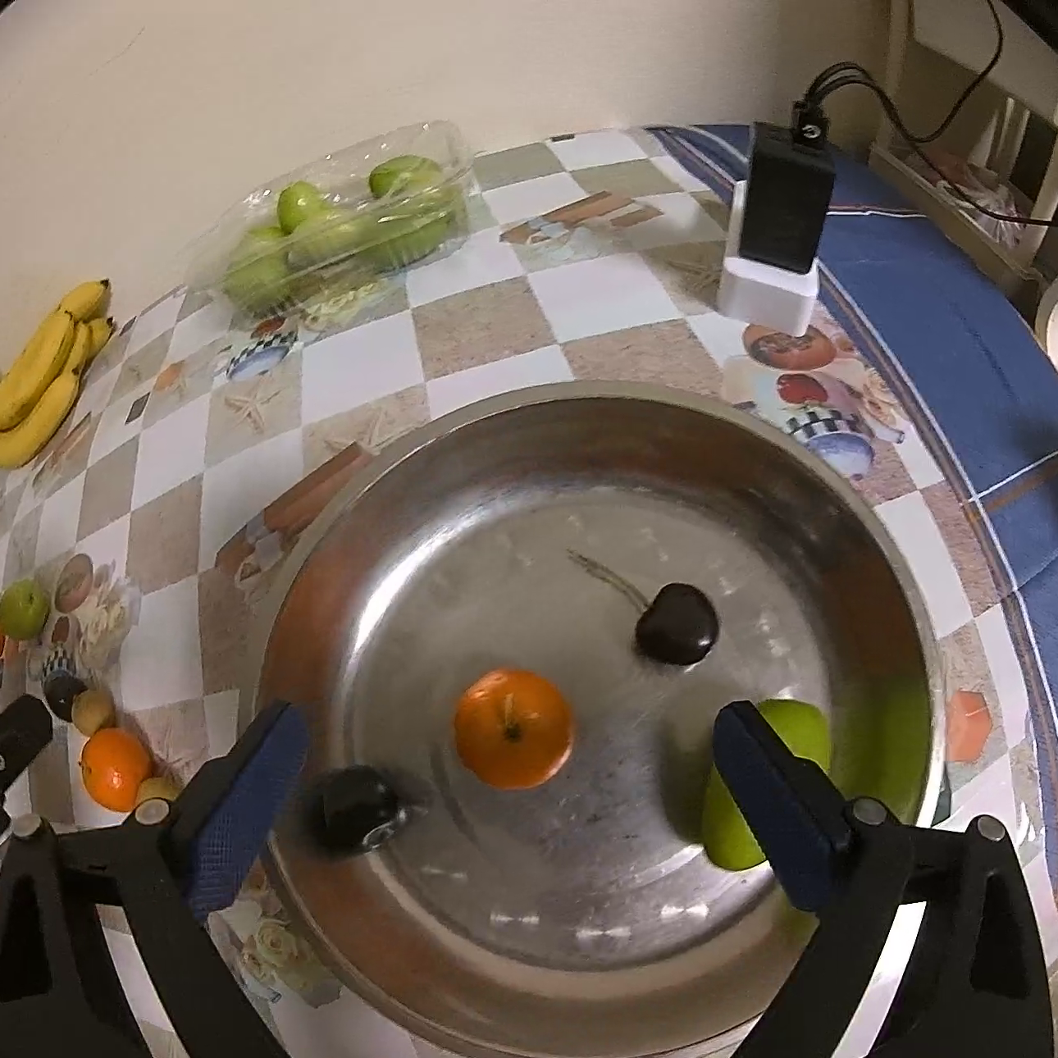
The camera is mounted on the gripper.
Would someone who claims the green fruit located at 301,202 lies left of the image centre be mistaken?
no
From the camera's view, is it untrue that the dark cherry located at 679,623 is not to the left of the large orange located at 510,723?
no
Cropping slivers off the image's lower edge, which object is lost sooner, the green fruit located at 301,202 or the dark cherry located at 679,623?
the dark cherry
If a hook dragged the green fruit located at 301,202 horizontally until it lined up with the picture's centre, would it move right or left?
right
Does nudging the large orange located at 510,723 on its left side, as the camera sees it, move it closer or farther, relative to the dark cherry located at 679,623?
closer
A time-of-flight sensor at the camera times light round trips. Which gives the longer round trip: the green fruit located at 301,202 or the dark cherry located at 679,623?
the green fruit
